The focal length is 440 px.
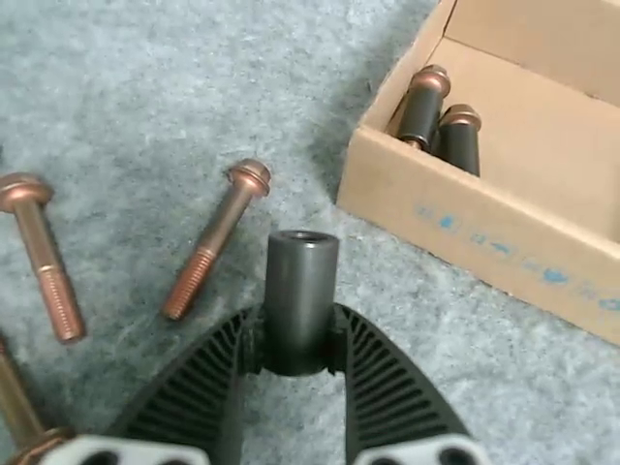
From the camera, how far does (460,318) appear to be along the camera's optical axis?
0.587 ft

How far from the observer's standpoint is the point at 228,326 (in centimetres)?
11.5

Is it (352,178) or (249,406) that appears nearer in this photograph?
(249,406)

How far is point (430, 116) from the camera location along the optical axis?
0.210 meters

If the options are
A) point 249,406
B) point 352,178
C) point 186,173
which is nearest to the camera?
point 249,406

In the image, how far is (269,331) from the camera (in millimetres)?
120

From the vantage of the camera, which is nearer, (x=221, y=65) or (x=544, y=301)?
(x=544, y=301)

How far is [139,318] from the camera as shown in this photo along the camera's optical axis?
0.166 m

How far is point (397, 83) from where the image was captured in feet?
0.637

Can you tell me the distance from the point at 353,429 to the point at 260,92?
18.7 cm

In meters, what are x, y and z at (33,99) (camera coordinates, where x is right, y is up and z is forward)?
(-0.139, 0.065, 0.211)

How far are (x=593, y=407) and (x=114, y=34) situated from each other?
0.287 m

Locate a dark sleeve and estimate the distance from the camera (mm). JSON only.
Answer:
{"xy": [300, 287], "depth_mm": 116}

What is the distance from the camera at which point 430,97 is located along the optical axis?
0.216 meters

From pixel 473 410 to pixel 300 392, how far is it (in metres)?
0.064

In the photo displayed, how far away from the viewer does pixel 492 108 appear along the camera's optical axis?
0.239 meters

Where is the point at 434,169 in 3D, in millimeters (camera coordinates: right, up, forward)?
(39, 22, 152)
